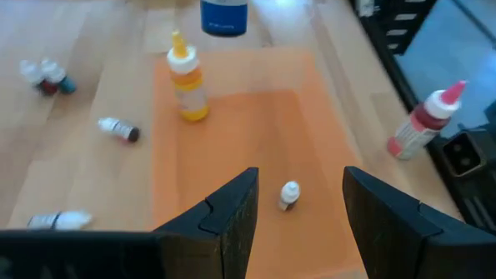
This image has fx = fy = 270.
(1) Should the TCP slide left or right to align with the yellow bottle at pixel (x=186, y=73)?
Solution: Left.
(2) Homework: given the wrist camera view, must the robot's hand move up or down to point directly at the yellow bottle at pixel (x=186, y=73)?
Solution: Up.
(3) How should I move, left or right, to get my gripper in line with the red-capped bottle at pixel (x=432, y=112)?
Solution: Right.
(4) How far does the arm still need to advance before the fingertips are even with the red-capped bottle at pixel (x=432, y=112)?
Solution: Around 16.9 centimeters.
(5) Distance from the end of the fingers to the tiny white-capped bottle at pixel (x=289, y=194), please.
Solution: Around 15.6 centimeters.
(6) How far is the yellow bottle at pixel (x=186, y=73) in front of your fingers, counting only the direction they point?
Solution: Around 18.3 centimeters.
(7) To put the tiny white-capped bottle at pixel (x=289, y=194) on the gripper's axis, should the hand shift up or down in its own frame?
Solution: Down.
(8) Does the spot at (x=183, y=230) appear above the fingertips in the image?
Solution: No.
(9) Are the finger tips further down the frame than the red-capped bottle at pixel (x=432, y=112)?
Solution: Yes.
